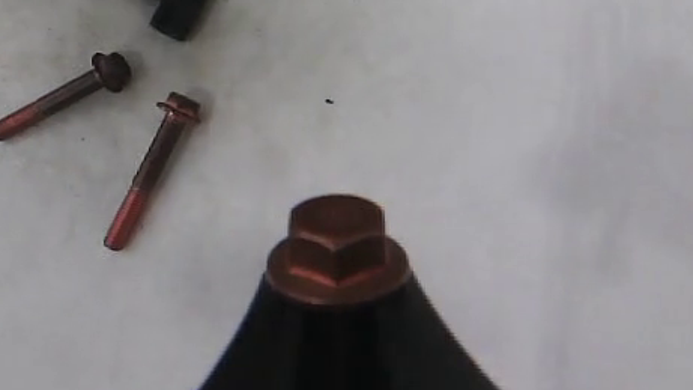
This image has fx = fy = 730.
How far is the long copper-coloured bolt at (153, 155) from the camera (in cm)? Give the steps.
Physical size ≈ 7.1 cm
Endpoints: (103, 243), (187, 97)
Size in pixels = √((187 − 103)² + (243 − 97)²) = 168 px
Depth = focal length × physical size ÷ size in pixels = 730 × 7.1 ÷ 168 = 30.9 cm
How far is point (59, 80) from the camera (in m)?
0.350
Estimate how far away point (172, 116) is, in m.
0.318
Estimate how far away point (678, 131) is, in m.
0.279
